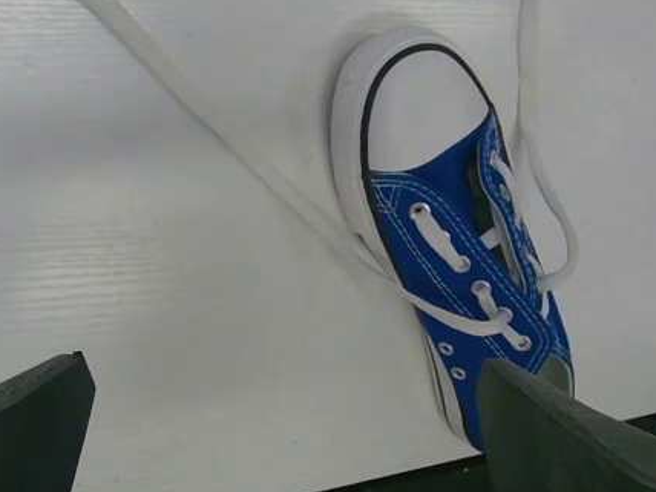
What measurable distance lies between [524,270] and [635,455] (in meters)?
0.239

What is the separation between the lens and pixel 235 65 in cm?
30.4

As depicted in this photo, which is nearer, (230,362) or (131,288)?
(131,288)

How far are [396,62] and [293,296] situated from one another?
0.414 feet

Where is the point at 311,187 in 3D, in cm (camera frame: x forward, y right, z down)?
(33.5, -0.8, -2.8)

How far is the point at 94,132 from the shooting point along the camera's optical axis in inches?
11.23

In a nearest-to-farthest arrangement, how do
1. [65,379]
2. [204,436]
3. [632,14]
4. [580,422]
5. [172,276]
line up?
1. [580,422]
2. [65,379]
3. [172,276]
4. [204,436]
5. [632,14]

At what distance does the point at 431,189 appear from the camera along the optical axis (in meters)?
0.307

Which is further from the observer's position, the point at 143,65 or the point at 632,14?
the point at 632,14

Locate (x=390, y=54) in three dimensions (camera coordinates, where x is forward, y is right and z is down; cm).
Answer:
(29.6, 2.6, -8.2)

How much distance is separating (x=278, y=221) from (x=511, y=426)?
0.222m

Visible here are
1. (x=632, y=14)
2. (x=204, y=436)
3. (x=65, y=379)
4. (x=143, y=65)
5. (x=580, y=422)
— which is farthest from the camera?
(x=632, y=14)

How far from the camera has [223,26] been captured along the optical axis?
0.297 meters

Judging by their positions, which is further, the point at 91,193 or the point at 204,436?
the point at 204,436

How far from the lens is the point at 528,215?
396 mm

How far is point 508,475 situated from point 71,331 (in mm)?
234

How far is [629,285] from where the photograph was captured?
0.448m

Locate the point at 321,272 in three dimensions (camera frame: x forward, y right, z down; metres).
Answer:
(0.348, -0.004, 0.014)

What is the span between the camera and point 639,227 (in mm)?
438

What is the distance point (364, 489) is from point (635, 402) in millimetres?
221

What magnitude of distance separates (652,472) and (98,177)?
259mm

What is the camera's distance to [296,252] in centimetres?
33.9

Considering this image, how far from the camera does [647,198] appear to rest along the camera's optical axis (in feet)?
1.425
